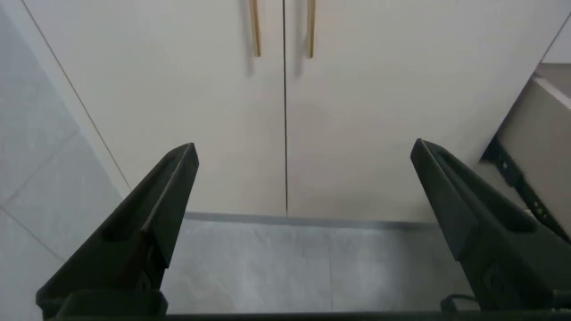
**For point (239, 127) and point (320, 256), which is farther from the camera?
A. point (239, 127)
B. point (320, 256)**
B. point (320, 256)

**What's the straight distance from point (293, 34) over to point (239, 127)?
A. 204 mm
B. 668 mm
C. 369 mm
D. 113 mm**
A. 204 mm

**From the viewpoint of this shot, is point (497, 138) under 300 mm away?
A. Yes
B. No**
B. No

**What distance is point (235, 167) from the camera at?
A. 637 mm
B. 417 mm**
A. 637 mm

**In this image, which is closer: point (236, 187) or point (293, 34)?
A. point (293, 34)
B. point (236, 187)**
A. point (293, 34)

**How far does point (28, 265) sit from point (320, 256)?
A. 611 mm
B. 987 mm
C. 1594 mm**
A. 611 mm

